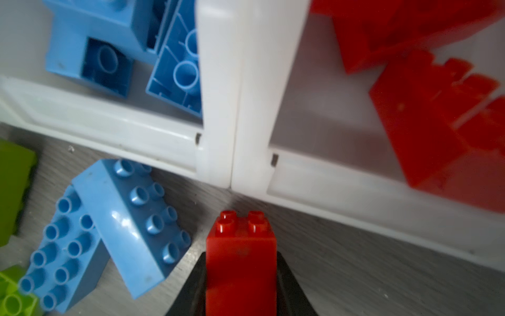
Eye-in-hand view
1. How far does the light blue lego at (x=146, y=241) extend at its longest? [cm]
6 cm
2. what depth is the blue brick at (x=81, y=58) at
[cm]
8 cm
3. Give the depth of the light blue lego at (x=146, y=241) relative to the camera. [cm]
9 cm
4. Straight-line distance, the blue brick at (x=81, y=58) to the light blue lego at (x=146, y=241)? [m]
0.09 m
